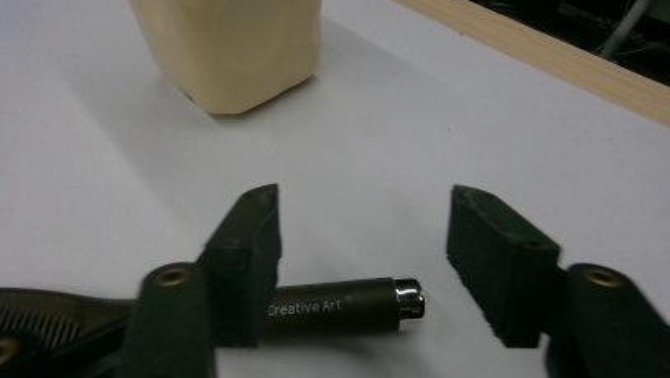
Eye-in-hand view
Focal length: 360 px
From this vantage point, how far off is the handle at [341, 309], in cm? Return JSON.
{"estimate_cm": 11.7}

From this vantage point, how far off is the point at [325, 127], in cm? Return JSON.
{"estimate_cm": 20.0}

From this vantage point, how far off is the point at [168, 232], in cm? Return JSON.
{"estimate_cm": 15.6}

